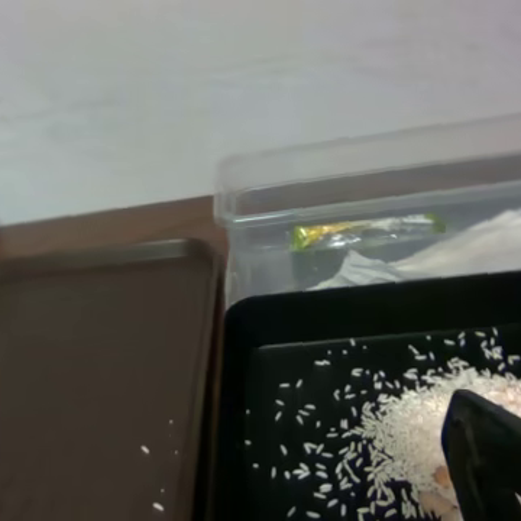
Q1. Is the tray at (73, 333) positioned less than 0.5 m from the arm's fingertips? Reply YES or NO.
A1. YES

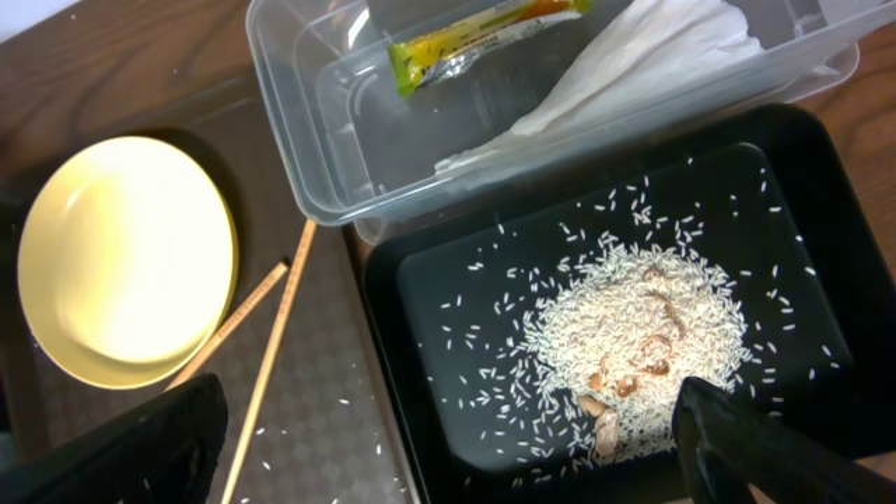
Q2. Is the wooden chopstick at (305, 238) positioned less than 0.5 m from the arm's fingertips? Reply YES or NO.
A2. YES

